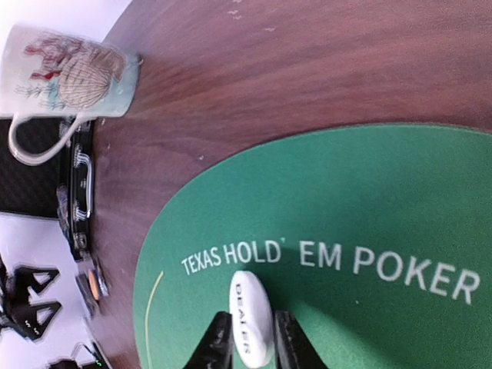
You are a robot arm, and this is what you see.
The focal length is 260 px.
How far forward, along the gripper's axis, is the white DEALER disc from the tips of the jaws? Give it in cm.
1 cm more.
